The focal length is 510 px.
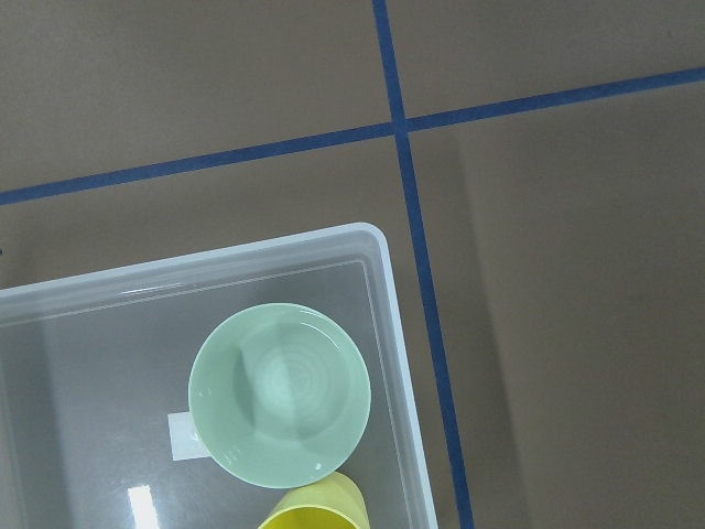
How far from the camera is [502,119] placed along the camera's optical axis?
379 mm

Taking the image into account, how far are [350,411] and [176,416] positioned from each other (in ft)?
0.43

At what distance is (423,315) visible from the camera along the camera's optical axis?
1.247 ft

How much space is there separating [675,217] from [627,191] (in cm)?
4.0

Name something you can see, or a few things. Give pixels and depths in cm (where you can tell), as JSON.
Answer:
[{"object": "cup", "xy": [313, 509]}, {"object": "bowl", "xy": [280, 396], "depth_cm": 37.9}]

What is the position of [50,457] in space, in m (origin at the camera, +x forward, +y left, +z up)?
(0.387, 0.230, -0.146)

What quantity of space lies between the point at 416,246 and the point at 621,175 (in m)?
0.16

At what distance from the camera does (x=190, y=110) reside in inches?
15.34

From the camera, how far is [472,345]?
1.240 ft

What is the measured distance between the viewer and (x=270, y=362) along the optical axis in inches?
14.93

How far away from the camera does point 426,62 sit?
0.38 m

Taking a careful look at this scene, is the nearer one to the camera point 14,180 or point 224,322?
point 224,322

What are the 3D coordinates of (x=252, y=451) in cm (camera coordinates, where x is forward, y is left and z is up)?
(36.6, 7.1, -13.2)

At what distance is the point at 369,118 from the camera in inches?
15.10

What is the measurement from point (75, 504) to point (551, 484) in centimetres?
35.6

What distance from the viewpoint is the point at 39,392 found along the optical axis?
1.275 ft
